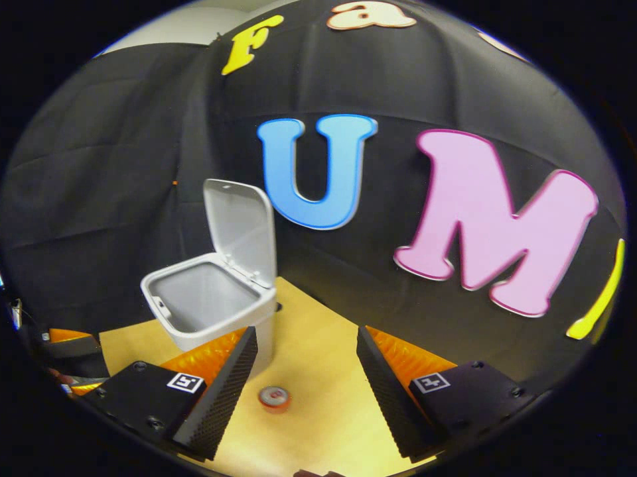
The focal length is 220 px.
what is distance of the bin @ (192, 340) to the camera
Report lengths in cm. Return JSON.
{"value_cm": 21.7}

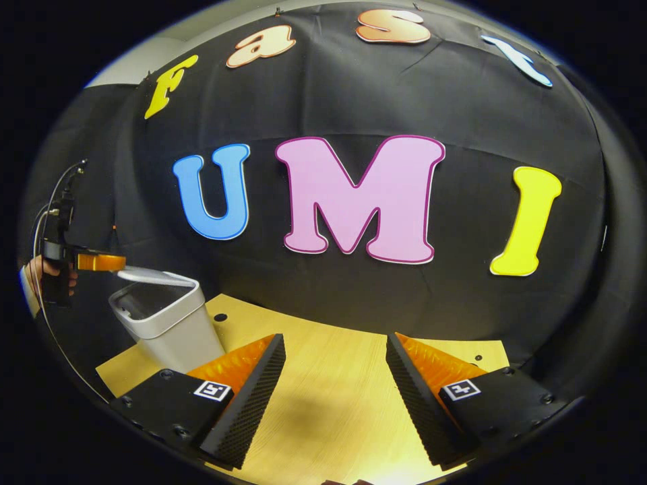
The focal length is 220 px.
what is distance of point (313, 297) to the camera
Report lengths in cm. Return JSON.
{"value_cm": 62.3}

